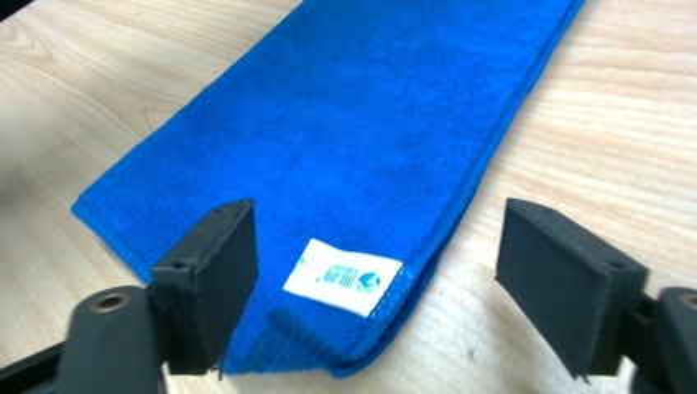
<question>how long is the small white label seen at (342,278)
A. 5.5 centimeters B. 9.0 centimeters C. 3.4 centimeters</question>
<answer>C</answer>
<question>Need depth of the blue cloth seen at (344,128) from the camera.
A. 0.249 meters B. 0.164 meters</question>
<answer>B</answer>
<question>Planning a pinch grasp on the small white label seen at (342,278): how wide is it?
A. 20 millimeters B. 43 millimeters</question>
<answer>A</answer>
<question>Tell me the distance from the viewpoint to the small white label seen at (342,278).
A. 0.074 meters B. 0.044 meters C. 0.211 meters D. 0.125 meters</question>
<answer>D</answer>
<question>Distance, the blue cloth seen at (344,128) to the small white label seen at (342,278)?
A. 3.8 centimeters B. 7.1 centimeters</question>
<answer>B</answer>
